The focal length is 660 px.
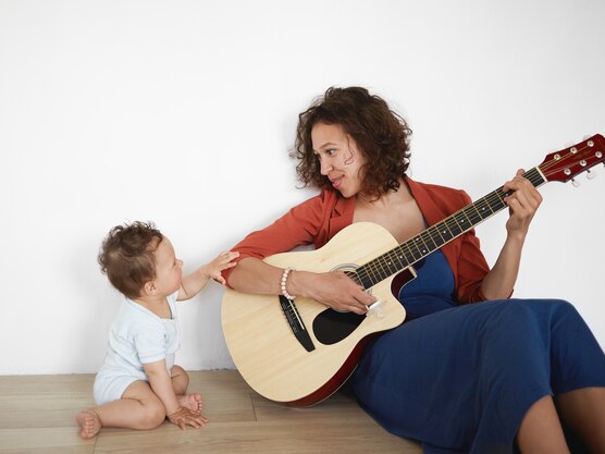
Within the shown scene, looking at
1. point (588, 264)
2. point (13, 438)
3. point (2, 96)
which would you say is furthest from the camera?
point (588, 264)

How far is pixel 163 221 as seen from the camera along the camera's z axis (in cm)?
235

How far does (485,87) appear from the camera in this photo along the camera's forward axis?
8.21 feet

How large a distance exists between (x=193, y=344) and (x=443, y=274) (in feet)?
3.15

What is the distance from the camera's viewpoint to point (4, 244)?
2.28 m

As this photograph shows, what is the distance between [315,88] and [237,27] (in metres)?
0.34

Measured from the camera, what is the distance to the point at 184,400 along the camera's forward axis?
2036mm

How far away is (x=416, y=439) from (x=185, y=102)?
53.0 inches

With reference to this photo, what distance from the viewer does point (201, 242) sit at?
2.38 m

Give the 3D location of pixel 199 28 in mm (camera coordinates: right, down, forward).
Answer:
(-356, -686, 2294)

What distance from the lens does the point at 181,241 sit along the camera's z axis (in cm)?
237

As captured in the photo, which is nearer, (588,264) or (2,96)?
(2,96)

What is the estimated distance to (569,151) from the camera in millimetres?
1865

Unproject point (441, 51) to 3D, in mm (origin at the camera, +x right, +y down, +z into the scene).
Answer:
(517, -652, 2450)

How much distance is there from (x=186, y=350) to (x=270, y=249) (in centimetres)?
56

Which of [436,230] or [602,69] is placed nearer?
[436,230]

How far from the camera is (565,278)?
265 centimetres

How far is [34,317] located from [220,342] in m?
0.65

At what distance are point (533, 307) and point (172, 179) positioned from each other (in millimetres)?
1330

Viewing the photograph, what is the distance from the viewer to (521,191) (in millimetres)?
1831

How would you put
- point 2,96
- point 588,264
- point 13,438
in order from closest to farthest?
1. point 13,438
2. point 2,96
3. point 588,264

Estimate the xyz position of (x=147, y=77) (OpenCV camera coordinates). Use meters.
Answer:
(-0.53, -0.51, 2.29)

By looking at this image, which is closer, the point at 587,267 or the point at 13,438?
the point at 13,438
